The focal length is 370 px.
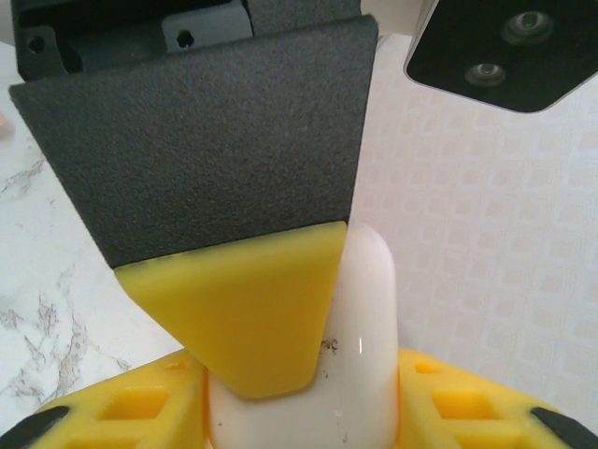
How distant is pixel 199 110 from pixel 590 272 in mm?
565

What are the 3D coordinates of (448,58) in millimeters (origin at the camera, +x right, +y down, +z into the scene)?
(38, -42, 92)

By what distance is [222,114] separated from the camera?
50 mm

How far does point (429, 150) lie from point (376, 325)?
0.622 meters

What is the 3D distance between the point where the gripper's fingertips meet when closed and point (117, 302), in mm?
348

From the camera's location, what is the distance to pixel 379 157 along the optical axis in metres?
0.724

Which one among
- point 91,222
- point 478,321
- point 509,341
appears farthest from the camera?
point 478,321

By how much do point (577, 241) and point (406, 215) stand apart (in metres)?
0.256

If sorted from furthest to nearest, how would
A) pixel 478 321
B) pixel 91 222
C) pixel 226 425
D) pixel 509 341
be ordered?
pixel 478 321 → pixel 509 341 → pixel 226 425 → pixel 91 222

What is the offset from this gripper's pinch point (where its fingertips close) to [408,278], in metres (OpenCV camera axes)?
(0.192, 0.054, 0.555)

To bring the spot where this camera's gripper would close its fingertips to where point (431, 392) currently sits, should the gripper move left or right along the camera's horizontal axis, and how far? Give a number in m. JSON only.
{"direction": "right", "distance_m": 0.025}

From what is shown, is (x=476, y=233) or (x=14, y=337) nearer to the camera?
(x=14, y=337)

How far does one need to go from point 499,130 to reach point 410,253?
0.241m

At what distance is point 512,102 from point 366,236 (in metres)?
0.057

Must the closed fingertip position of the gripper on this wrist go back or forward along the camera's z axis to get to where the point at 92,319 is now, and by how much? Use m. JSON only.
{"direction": "forward", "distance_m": 0.264}

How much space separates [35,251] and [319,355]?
388 millimetres

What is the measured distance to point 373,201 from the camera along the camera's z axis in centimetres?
72.3

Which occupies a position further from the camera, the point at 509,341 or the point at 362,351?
the point at 509,341

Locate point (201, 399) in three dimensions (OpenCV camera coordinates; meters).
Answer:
(-0.018, 0.031, 0.066)

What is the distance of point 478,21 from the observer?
8.0 centimetres

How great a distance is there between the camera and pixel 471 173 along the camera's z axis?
1.921 feet

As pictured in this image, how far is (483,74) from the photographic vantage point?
93 mm

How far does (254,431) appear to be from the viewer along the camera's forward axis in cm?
7.7

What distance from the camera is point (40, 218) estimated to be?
0.385 m

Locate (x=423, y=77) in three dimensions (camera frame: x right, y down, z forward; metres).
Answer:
(0.035, -0.042, 0.102)

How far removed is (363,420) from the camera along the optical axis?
0.076 metres

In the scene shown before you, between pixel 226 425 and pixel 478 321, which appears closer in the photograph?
pixel 226 425
